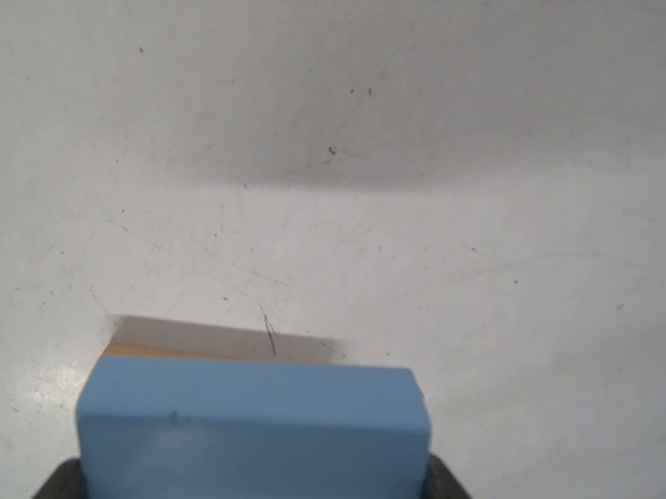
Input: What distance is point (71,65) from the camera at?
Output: 0.126 m
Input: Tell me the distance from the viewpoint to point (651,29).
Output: 0.140 m
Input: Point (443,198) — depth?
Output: 0.150 m
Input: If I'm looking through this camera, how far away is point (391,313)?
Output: 0.161 m
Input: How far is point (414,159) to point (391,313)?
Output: 0.046 m
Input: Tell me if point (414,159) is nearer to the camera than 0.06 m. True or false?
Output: False
